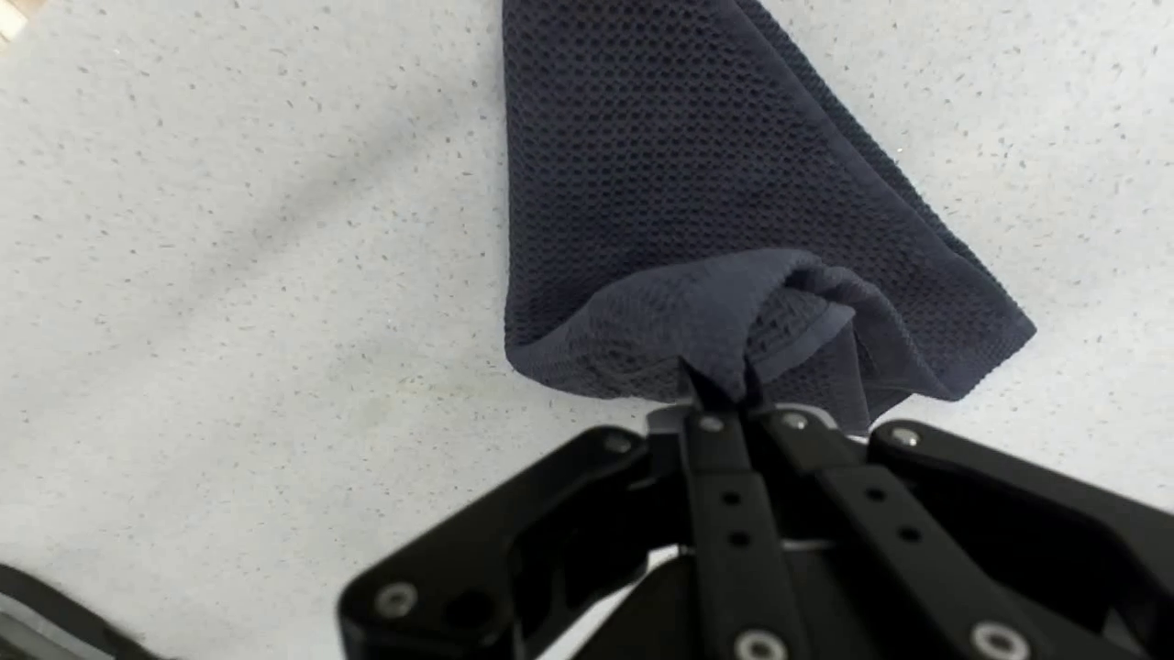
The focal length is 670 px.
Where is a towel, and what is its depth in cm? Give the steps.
Pixel: (658, 181)
Opposite edges: (510, 216), (937, 216)
Size in pixels = 937 - 510 = 427 px
Physical size ≈ 18.7 cm
Distance = focal length × physical size / size in pixels = 670 × 18.7 / 427 = 29.3 cm
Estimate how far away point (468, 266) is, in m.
0.314
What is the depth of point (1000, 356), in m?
0.329
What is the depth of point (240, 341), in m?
0.337
